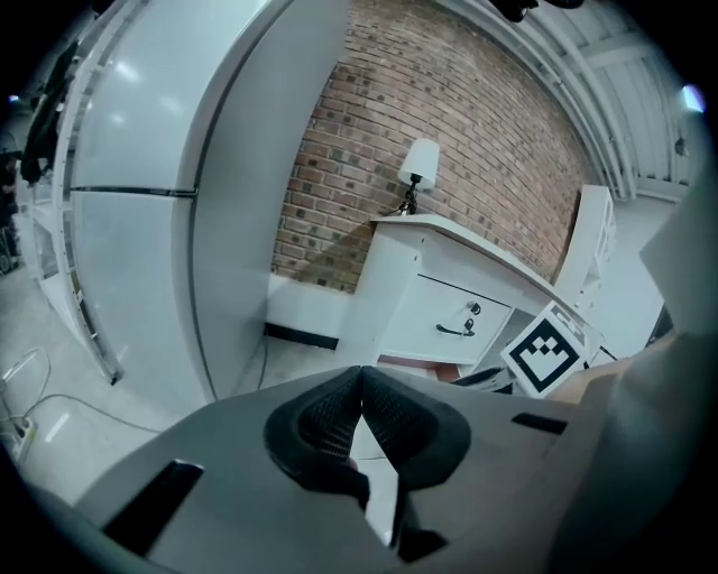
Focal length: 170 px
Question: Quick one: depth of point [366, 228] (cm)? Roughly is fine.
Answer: 82 cm

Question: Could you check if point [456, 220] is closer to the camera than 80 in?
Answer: Yes

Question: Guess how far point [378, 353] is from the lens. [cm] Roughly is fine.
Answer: 36 cm

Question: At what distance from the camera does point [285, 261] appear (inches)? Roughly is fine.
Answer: 32 in

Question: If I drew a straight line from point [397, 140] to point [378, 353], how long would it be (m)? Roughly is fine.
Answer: 0.92 m

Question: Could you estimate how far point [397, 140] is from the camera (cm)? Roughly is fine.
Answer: 67 cm

